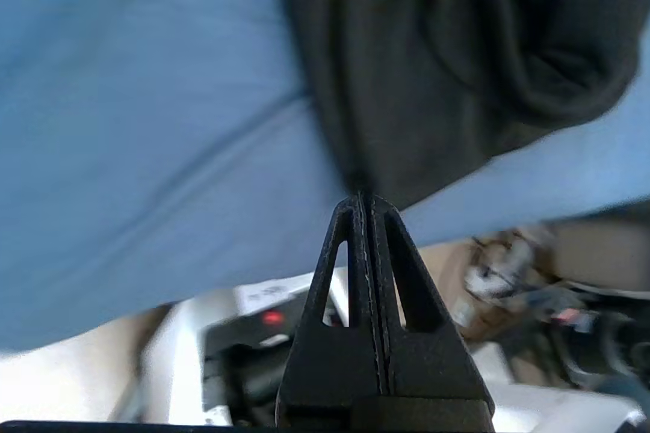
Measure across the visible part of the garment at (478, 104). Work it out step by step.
Actual size ~ 27.6 cm
Endpoints: (316, 104), (615, 104)
Size in pixels = 615 - 316 = 299 px
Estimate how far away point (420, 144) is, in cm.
40.0
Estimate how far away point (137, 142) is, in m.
0.29
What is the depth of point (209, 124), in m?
0.32
